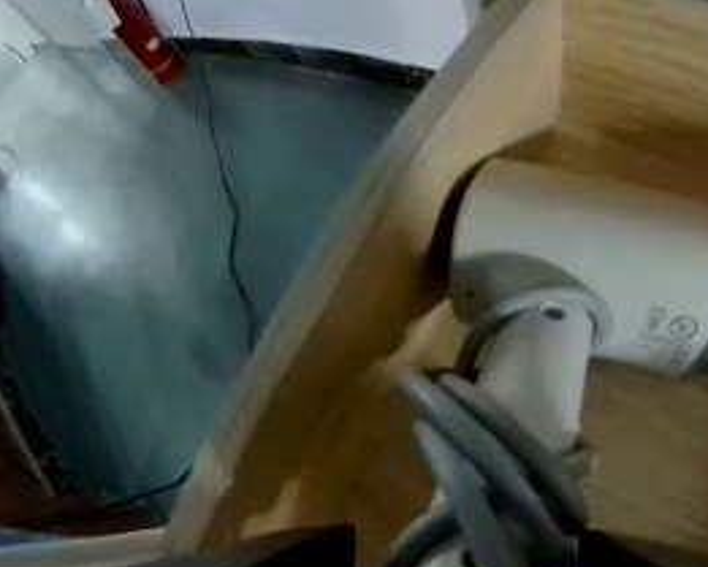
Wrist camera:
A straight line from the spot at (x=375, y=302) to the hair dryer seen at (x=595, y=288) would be 3 inches long.
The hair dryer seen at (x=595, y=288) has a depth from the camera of 5 inches.
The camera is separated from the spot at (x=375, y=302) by 6 inches.
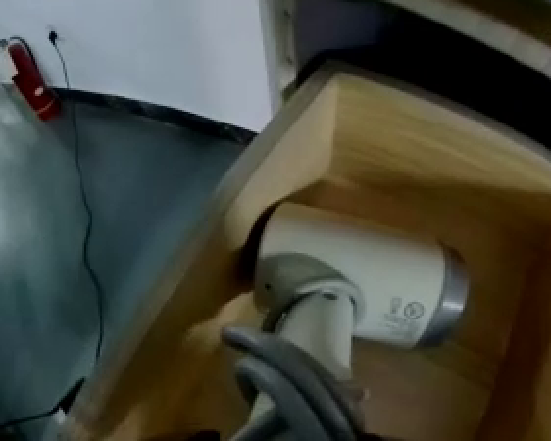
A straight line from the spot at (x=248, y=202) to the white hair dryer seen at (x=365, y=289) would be 3 inches long.
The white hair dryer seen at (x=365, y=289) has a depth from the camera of 6 inches.
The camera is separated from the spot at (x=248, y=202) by 6 inches.
